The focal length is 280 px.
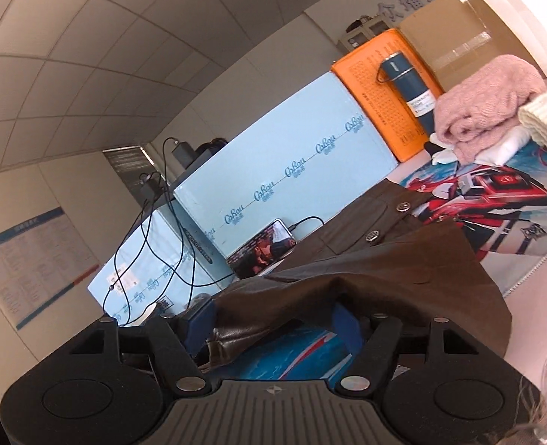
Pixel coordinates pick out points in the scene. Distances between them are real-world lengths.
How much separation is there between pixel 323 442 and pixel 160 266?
0.728m

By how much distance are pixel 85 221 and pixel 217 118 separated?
8.225ft

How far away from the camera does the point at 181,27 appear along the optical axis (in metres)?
2.150

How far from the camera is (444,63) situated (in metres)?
0.455

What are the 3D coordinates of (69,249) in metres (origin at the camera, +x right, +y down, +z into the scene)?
(-1.872, 0.224, 2.060)

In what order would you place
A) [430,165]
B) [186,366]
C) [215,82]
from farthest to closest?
1. [215,82]
2. [430,165]
3. [186,366]

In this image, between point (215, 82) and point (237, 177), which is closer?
point (237, 177)

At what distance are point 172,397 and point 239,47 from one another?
4.212 meters

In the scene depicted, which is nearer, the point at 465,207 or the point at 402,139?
the point at 465,207

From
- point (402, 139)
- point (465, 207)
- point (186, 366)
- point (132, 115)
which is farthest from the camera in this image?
point (132, 115)

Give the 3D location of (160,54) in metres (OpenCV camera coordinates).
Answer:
(-1.167, -1.765, 2.349)

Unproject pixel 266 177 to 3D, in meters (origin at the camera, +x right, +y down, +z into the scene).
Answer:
(-0.015, -0.097, 0.607)

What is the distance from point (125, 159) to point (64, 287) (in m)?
2.300

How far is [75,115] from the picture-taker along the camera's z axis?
83.55 inches

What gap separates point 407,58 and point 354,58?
0.418 feet

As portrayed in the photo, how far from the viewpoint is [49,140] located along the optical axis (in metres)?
2.039

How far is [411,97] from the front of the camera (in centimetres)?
49.3

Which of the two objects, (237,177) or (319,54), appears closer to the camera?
(237,177)

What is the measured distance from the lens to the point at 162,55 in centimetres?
240.2

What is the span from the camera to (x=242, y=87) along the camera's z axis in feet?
12.670

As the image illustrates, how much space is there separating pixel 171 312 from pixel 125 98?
2.869m

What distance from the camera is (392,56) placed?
18.23 inches

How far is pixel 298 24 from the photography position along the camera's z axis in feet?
11.217
